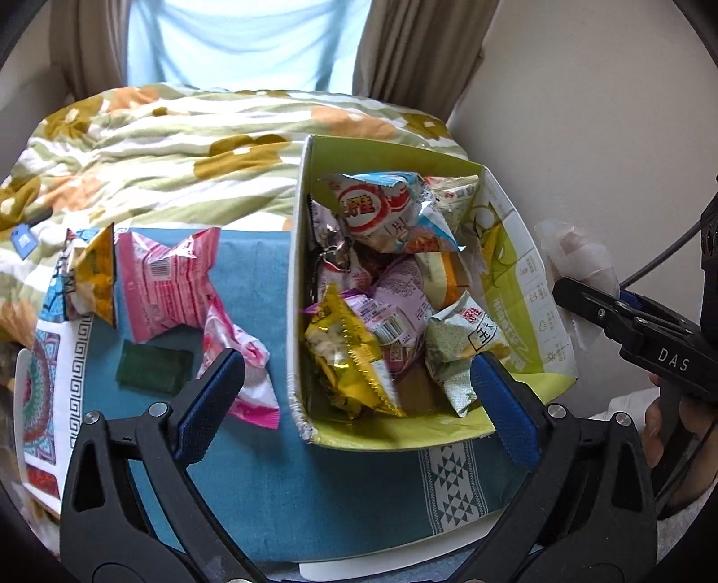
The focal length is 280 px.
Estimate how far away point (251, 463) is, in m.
0.191
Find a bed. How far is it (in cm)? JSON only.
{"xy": [180, 153], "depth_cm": 60.9}
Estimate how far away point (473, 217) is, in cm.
34.6
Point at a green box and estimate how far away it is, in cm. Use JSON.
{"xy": [516, 287], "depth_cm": 26.7}
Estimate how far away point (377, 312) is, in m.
0.204
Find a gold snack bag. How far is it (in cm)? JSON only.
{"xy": [346, 363], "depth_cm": 15.2}
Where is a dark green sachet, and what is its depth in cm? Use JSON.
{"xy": [153, 370], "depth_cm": 20.7}
